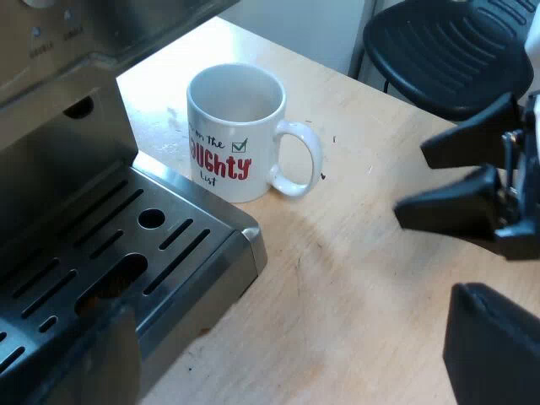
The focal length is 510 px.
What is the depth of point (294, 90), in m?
0.579
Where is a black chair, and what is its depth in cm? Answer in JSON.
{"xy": [447, 51], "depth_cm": 103.5}
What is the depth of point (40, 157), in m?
0.329
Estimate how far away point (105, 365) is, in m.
0.098
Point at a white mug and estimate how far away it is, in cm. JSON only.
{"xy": [236, 126], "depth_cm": 38.9}
